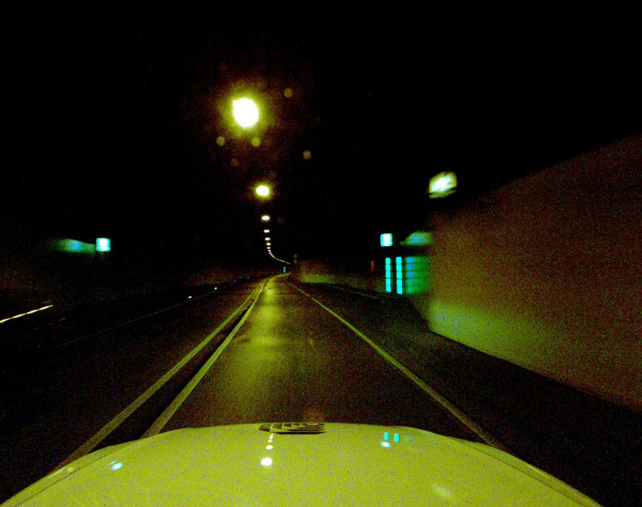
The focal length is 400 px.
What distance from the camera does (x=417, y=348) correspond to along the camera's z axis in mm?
7174

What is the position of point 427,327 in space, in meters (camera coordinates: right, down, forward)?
(2.36, 1.67, 9.27)

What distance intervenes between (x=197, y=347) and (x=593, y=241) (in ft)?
21.8

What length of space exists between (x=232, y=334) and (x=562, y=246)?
6.98 m

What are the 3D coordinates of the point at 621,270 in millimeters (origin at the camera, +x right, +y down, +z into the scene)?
(2875, 175, 4154)

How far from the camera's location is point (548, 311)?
524 centimetres

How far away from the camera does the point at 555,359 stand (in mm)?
5122

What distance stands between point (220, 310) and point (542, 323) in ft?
39.9

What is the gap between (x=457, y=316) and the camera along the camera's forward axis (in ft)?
25.8

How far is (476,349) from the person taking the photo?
266 inches

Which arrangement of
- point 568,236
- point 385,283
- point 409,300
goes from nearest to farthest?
point 568,236, point 409,300, point 385,283

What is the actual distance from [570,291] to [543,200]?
3.87ft

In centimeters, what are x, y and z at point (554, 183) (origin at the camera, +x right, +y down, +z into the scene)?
(276, -81, 512)

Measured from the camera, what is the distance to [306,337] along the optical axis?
9.07 metres

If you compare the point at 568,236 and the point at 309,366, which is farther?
the point at 309,366

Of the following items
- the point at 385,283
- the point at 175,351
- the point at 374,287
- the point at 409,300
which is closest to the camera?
the point at 175,351

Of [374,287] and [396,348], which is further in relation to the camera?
[374,287]

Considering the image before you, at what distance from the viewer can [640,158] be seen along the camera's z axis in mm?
3960

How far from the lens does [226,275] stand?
51.0 metres

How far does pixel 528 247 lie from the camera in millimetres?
5618

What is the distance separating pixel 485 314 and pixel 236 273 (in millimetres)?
61082

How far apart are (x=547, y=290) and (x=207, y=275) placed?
40.2m

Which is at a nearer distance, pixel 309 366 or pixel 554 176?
pixel 554 176
